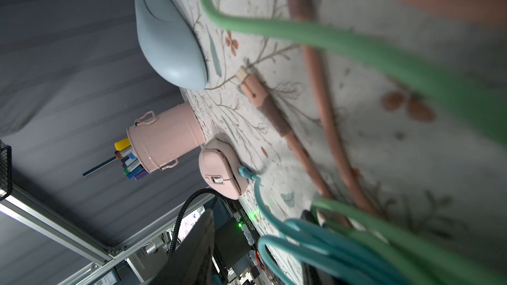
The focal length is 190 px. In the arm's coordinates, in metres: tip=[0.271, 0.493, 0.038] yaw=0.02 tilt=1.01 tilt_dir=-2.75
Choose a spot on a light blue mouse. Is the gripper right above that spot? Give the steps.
Light blue mouse: pixel (167, 46)
Where the gripper would land: (298, 191)
Gap right in the picture ≈ -0.130 m
Gap up in the picture ≈ 0.036 m
Picture right, in the arm's axes = (cos(yaw), sin(yaw)) = (cos(0.02), sin(0.02)) = (1.000, 0.020)
Picture up, in the arm's axes = (-sin(yaw), cos(yaw)) = (-0.020, 1.000)
Move = gap right * picture right + gap up * picture up = -0.130 * (1.000, 0.020) + 0.036 * (-0.020, 1.000) = (-0.131, 0.033) m
Goal = tip + move = (0.271, 0.493) + (-0.131, 0.033) = (0.140, 0.526) m
Length of the move = sqrt((-0.131)^2 + 0.033^2) = 0.135 m
Lined up (within 0.02 m)? 0.135 >= 0.02, so no
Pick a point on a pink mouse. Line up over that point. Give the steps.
Pink mouse: pixel (222, 179)
Where the gripper would land: (298, 191)
Gap right in the picture ≈ -0.077 m
Gap up in the picture ≈ -0.083 m, after correcting for the viewing angle (in raw pixels, the point is above the landing spot)
Picture right, in the arm's axes = (cos(yaw), sin(yaw)) = (cos(0.02), sin(0.02)) = (1.000, 0.020)
Picture up, in the arm's axes = (-sin(yaw), cos(yaw)) = (-0.020, 1.000)
Move = gap right * picture right + gap up * picture up = -0.077 * (1.000, 0.020) + (-0.083) * (-0.020, 1.000) = (-0.075, -0.085) m
Goal = tip + move = (0.271, 0.493) + (-0.075, -0.085) = (0.196, 0.408) m
Length of the move = sqrt((-0.075)^2 + (-0.085)^2) = 0.113 m
Already lined up (within 0.02 m)? 0.113 >= 0.02, so no
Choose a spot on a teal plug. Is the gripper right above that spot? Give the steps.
Teal plug: pixel (245, 172)
Where the gripper would land: (298, 191)
Gap right in the picture ≈ -0.061 m
Gap up in the picture ≈ -0.066 m, after correcting for the viewing angle (in raw pixels, the point is above the landing spot)
Picture right, in the arm's axes = (cos(yaw), sin(yaw)) = (cos(0.02), sin(0.02)) = (1.000, 0.020)
Picture up, in the arm's axes = (-sin(yaw), cos(yaw)) = (-0.020, 1.000)
Move = gap right * picture right + gap up * picture up = -0.061 * (1.000, 0.020) + (-0.066) * (-0.020, 1.000) = (-0.060, -0.067) m
Goal = tip + move = (0.271, 0.493) + (-0.060, -0.067) = (0.211, 0.426) m
Length of the move = sqrt((-0.060)^2 + (-0.067)^2) = 0.090 m
Lined up (within 0.02 m)? 0.090 >= 0.02, so no
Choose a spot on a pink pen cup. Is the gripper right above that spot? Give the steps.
Pink pen cup: pixel (164, 142)
Where the gripper would land: (298, 191)
Gap right in the picture ≈ -0.243 m
Gap up in the picture ≈ -0.168 m, after correcting for the viewing angle (in raw pixels, the point is above the landing spot)
Picture right, in the arm's axes = (cos(yaw), sin(yaw)) = (cos(0.02), sin(0.02)) = (1.000, 0.020)
Picture up, in the arm's axes = (-sin(yaw), cos(yaw)) = (-0.020, 1.000)
Move = gap right * picture right + gap up * picture up = -0.243 * (1.000, 0.020) + (-0.168) * (-0.020, 1.000) = (-0.240, -0.173) m
Goal = tip + move = (0.271, 0.493) + (-0.240, -0.173) = (0.031, 0.320) m
Length of the move = sqrt((-0.240)^2 + (-0.173)^2) = 0.296 m
Lined up (within 0.02 m)? 0.296 >= 0.02, so no
